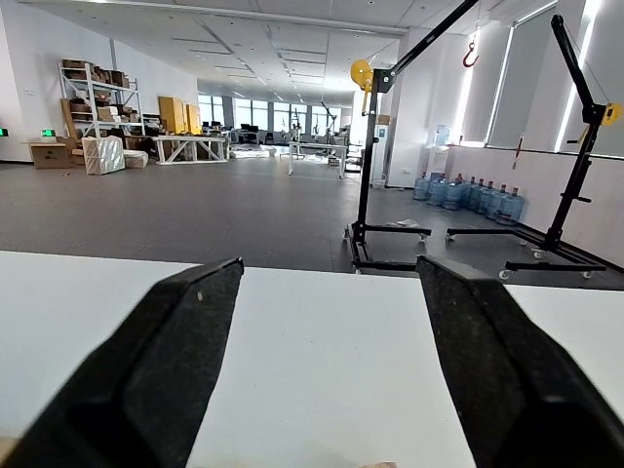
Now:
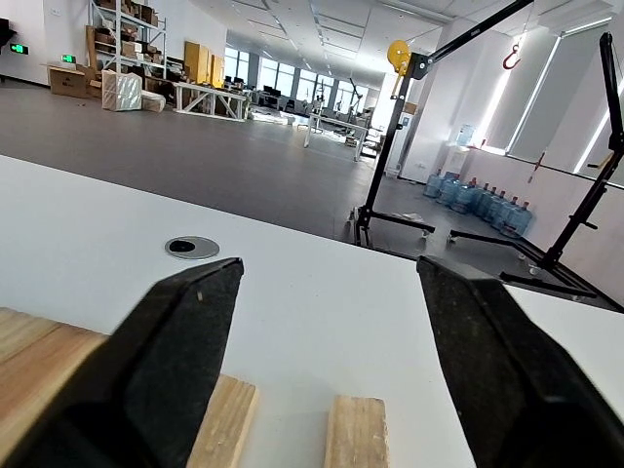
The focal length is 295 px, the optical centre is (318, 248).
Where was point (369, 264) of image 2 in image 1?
[364, 293]
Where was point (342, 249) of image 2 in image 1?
[338, 280]
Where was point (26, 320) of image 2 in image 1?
out of view
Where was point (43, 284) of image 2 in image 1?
[20, 389]
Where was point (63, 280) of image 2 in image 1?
[41, 380]
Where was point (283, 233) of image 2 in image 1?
[272, 276]
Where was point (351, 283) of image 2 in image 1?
[348, 319]
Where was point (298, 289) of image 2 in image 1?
[293, 337]
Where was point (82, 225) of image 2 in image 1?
[60, 311]
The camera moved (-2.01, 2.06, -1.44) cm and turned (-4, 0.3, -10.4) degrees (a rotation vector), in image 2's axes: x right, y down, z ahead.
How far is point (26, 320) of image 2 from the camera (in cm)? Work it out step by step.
Same point in image 1: out of view, so can't triangulate
Estimated depth ≈ 18.3 cm
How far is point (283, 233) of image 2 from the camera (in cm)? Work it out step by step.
Same point in image 1: (272, 276)
Lens distortion: small
With the camera's turn undone = (272, 276) rotated by (4, -0.3, 10.4) degrees = (268, 247)
Parallax in x = 268 − 283 = -15 px
Pixels from centre = 268 − 318 = -50 px
Depth = (focal length × move right − pixels from centre × move ahead) / parallax = (295 × (-2.01) − (-50) × (-1.44)) / (-15) = (-592.95 − 72) / (-15) = -664.95 / (-15) = 44.3 cm
